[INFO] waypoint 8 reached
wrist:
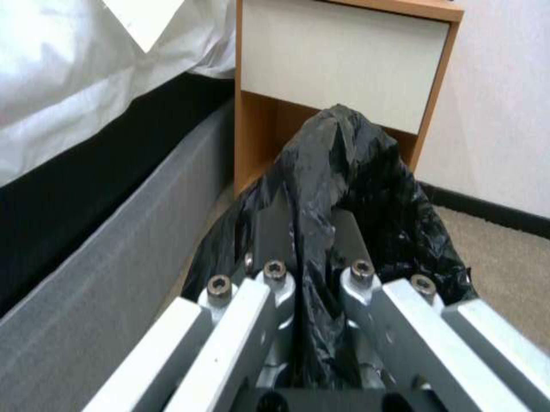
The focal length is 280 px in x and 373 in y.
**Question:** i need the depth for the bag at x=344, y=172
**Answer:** 0.137m

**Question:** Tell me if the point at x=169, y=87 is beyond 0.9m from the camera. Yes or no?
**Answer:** no

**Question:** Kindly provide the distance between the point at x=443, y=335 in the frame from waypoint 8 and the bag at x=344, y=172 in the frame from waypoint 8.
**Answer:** 0.080m

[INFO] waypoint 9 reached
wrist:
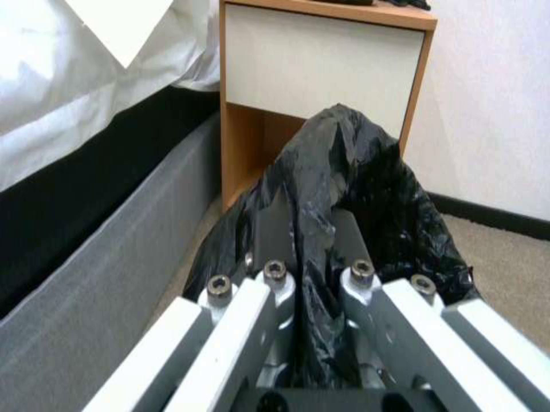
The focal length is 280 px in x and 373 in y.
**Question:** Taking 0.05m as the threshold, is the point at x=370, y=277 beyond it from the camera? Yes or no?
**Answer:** yes

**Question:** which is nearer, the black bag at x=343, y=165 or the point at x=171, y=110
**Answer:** the black bag at x=343, y=165

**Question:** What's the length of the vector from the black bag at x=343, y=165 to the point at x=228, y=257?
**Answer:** 0.066m

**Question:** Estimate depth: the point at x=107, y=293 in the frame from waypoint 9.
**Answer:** 0.434m

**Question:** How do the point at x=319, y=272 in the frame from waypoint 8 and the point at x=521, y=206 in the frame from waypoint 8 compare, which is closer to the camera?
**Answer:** the point at x=319, y=272 in the frame from waypoint 8

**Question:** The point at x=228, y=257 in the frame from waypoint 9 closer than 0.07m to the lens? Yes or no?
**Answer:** no

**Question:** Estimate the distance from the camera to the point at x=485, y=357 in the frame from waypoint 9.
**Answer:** 0.066m

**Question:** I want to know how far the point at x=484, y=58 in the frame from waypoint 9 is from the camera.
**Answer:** 0.734m

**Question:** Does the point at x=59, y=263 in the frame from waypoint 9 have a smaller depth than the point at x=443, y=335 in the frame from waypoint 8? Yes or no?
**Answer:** no

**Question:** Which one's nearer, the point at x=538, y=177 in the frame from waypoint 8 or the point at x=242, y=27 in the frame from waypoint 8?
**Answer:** the point at x=242, y=27 in the frame from waypoint 8

